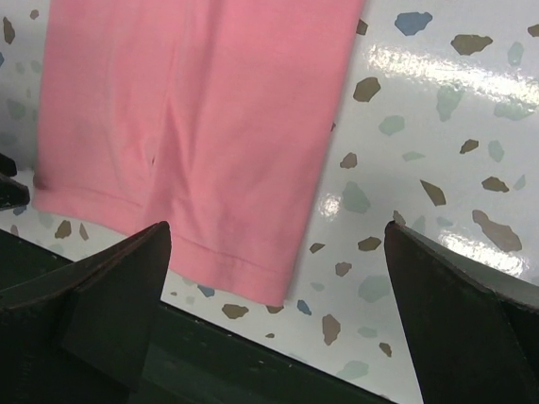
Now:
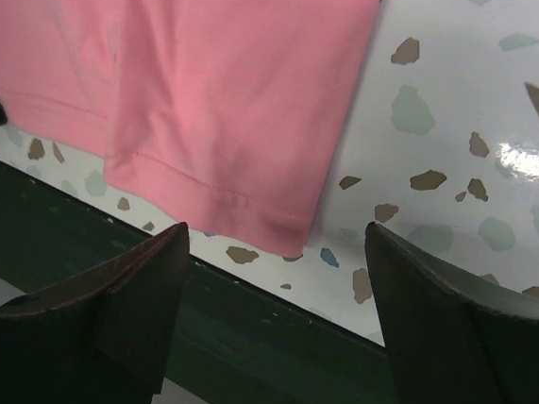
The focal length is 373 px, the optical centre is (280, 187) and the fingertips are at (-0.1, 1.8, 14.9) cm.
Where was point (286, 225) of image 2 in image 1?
[271, 280]
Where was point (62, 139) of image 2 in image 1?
[95, 219]
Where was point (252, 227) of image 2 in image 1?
[246, 282]
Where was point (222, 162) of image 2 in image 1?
[225, 234]
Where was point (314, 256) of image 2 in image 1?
[292, 307]
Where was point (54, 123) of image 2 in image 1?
[90, 207]
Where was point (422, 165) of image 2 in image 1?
[365, 233]
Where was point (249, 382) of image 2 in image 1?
out of view
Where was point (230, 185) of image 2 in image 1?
[230, 251]
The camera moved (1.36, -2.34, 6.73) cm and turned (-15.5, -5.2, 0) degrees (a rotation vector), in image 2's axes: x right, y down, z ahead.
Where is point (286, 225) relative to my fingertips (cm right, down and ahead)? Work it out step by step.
Match in image 1: (271, 280)
Lens distortion: small
Without the rotation = (271, 280) rotated by (15.5, 5.2, 0) degrees = (305, 177)
Parallax in y = 177 − 225 = -48 px
Pixels from centre = 177 − 187 = -10 px
Depth = (focal length × move down − pixels from centre × move ahead) / parallax = (373 × (-2.34) − (-10) × 6.73) / (-48) = (-872.82 − (-67.3)) / (-48) = -805.52 / (-48) = 16.8 cm
Right of the camera = (x − centre x) × depth / focal length = (286 − 280) × 16.8 / 373 = 0.3 cm
Down from the camera = (y − centre y) × depth / focal length = (225 − 187) × 16.8 / 373 = 1.7 cm
From the fingertips = (right, down, depth) − fingertips = (0.3, 1.7, 16.8) − (-0.1, 1.8, 14.9) = (0.4, -0.1, 1.9) cm
If I closed now, would that point be between the fingertips? maybe
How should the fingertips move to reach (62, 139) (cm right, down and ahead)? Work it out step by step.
Match in image 1: (95, 219)
Lens distortion: small
Without the rotation = (95, 219) rotated by (15.5, 5.2, 0) degrees = (133, 118)
Parallax in x = 133 − 62 = 71 px
Pixels from centre = 133 − 280 = -147 px
Depth = (focal length × move right − pixels from centre × move ahead) / parallax = (373 × 1.36 − (-147) × 6.73) / 71 = (507.28 − (-989.31)) / 71 = 1496.59 / 71 = 21.1 cm
Right of the camera ≈ -12.5 cm
Down from the camera ≈ -2.8 cm
From the fingertips = (right, down, depth) − fingertips = (-12.5, -2.8, 21.1) − (-0.1, 1.8, 14.9) = (-12.4, -4.6, 6.2) cm
If I closed now, would that point be between the fingertips? no
